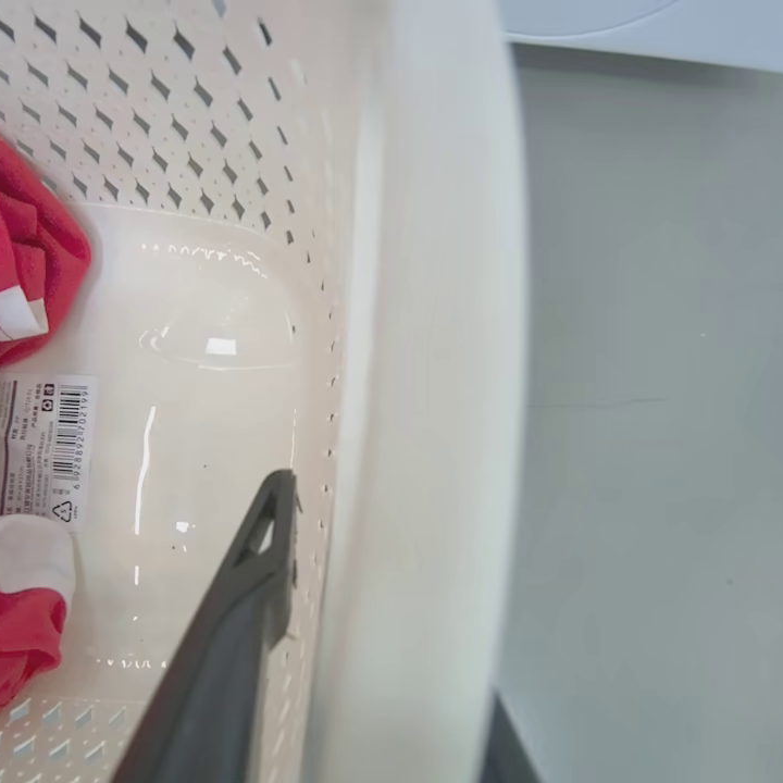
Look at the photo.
(1) Hey, how wide's the barcode label?
Solution: about 2.8 centimetres
(2) From this vantage point, how far off is the barcode label?
Solution: about 18.4 centimetres
(3) Next: overall length of the barcode label.
Solution: about 4.8 centimetres
